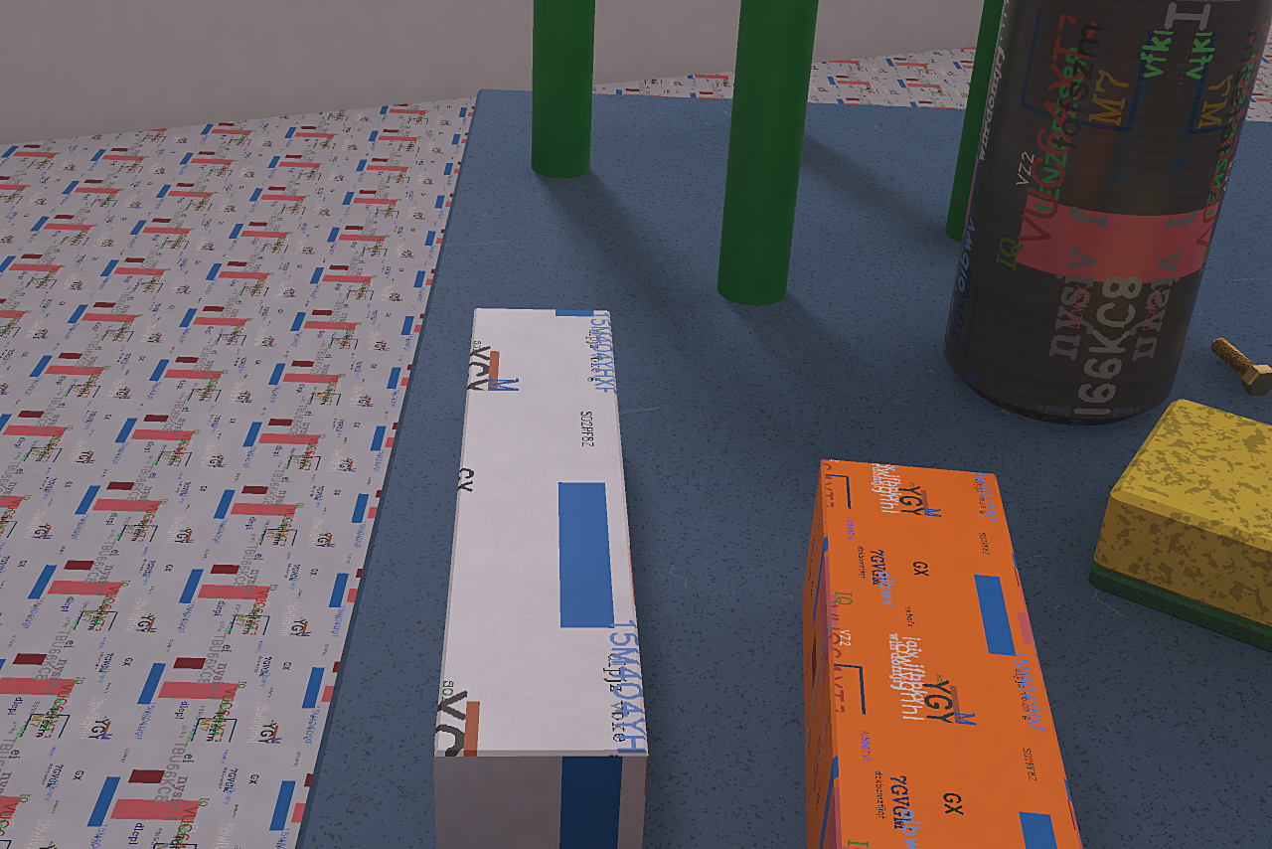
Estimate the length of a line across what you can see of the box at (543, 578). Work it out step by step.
Physical size ≈ 3.9 cm
Edges: (449, 578), (632, 578)
Size in pixels = 632 - 449 = 183 px
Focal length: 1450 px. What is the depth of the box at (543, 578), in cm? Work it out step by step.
Depth = focal length × physical size / size in pixels = 1450 × 3.9 / 183 = 30.9 cm
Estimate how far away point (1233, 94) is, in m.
0.40
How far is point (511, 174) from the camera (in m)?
0.62
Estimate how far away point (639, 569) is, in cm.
38.0
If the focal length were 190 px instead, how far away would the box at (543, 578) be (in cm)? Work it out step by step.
Depth = focal length × physical size / size in pixels = 190 × 3.9 / 183 = 4.0 cm
